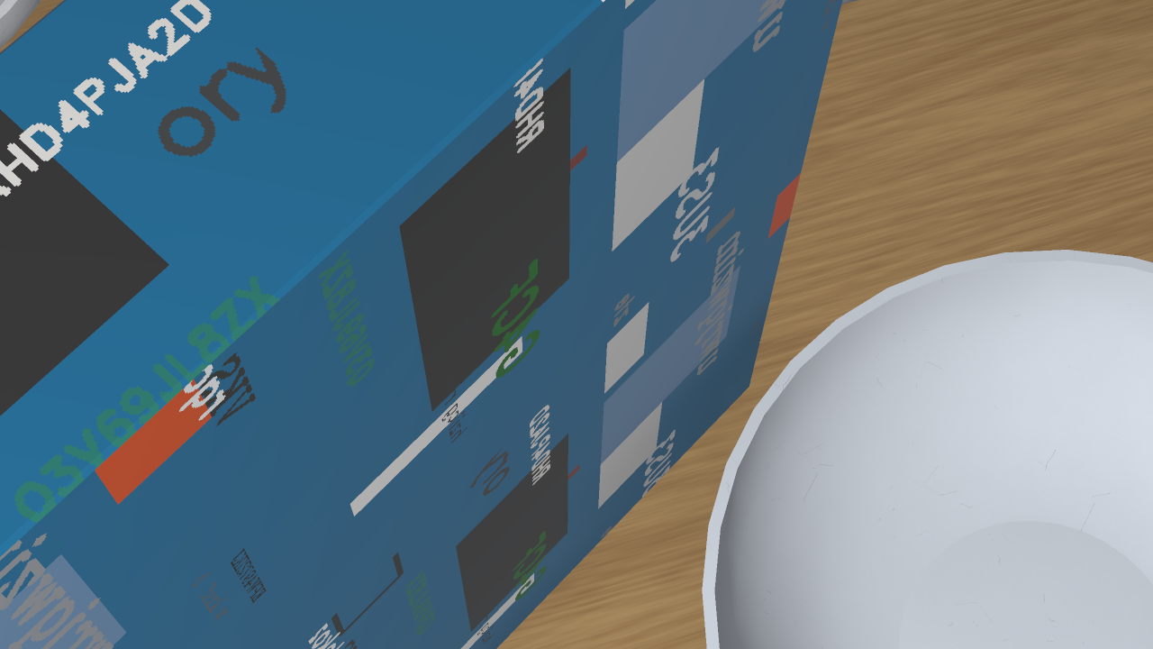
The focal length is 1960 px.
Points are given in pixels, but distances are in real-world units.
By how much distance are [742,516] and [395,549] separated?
0.450ft

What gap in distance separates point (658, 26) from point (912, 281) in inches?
8.52

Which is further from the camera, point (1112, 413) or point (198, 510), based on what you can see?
point (1112, 413)

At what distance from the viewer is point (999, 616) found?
0.52m

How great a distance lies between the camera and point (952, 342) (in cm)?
52.1

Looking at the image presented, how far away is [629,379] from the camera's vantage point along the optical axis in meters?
0.43

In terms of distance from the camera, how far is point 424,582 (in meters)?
0.41

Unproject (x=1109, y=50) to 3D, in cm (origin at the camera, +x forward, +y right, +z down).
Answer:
(59.4, 16.2, -8.3)

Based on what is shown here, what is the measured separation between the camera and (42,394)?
25.0 centimetres

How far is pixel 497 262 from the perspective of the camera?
1.028 feet

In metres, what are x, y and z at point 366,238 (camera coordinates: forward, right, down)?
(0.265, -0.029, -0.012)

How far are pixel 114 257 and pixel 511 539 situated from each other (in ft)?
0.67

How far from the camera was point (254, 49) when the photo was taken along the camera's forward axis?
0.886ft

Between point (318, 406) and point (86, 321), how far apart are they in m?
0.05

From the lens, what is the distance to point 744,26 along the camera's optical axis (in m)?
0.33

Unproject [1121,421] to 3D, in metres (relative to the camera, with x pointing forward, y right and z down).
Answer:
(0.530, 0.148, 0.026)

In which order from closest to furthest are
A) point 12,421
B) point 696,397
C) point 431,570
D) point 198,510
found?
point 12,421, point 198,510, point 431,570, point 696,397

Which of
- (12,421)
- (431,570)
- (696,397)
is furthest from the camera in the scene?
(696,397)

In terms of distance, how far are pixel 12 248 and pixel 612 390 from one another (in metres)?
0.19

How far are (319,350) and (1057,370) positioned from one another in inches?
11.79

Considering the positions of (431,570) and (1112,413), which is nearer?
(431,570)

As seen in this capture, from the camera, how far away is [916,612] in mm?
521
